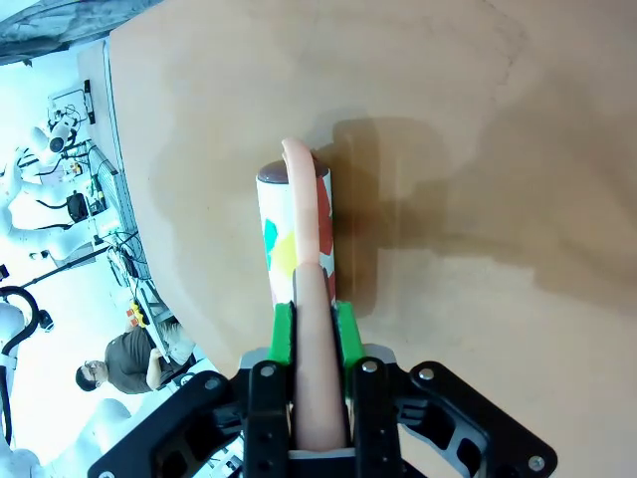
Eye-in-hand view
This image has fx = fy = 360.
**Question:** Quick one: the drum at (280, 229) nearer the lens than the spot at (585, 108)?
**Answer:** No

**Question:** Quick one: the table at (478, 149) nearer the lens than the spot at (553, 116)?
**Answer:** No

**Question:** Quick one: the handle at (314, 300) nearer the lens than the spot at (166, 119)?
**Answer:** Yes

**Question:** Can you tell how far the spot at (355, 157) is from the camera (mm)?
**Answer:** 198 mm

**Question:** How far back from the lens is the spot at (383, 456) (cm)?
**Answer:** 7.6 cm

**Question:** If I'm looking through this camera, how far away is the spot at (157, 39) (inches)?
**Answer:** 13.7 in

